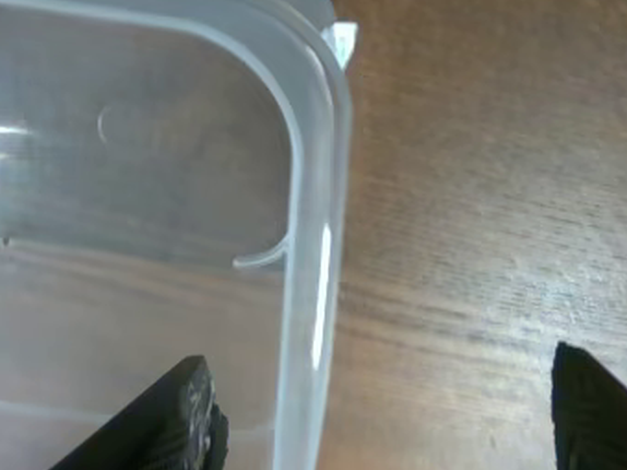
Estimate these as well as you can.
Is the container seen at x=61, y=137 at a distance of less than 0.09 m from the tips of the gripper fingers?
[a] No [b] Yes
[a] No
